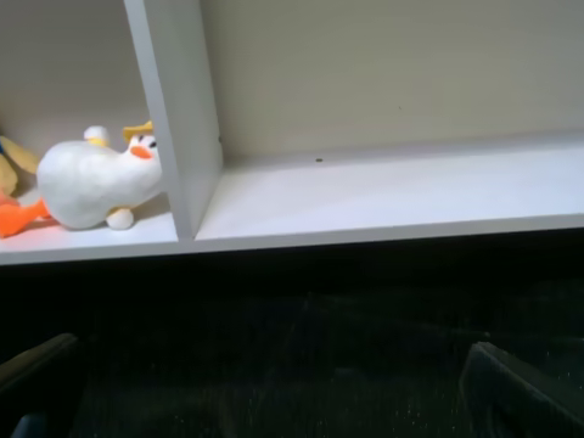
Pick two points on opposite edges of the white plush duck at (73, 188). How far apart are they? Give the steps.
Actual size ≈ 7.6 cm
Edges: (70, 141), (77, 228)
Apparent size = √((77 − 70)² + (228 − 141)²) = 87 px
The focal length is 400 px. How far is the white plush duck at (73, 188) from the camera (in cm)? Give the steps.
Distance = focal length × actual size ÷ apparent size = 400 × 7.6 ÷ 87 = 34.9 cm
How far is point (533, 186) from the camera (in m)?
0.35
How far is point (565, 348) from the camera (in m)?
0.30
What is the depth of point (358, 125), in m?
0.47
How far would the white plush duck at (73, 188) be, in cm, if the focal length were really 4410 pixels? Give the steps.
Distance = focal length × actual size ÷ apparent size = 4410 × 7.6 ÷ 87 = 385.2 cm
